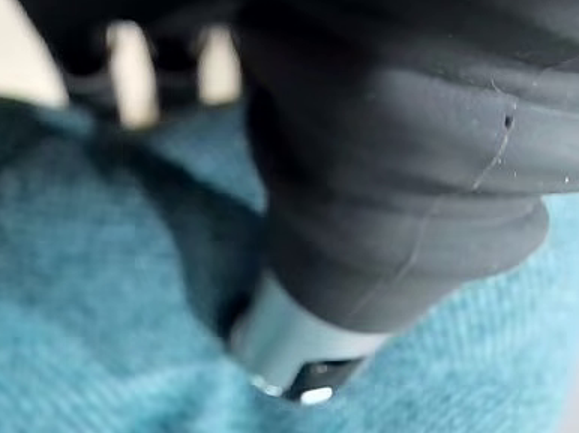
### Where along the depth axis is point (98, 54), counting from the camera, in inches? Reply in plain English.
From the lens, point (98, 54) is about 4.7 in away.

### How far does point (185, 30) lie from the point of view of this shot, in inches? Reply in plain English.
The distance between the lens and point (185, 30) is 4.7 in.

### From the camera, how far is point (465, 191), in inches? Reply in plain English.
The image puts point (465, 191) at a depth of 2.5 in.

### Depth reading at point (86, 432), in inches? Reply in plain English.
Relative to the camera, point (86, 432) sits at a depth of 3.1 in.

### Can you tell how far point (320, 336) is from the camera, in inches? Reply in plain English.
Looking through the camera, point (320, 336) is about 2.9 in away.

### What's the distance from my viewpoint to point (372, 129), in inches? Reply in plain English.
In camera coordinates, point (372, 129) has a depth of 2.4 in.

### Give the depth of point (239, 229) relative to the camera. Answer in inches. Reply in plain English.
The camera is separated from point (239, 229) by 3.6 in.

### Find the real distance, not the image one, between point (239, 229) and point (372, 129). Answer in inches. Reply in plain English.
The distance of point (239, 229) from point (372, 129) is about 1.6 in.

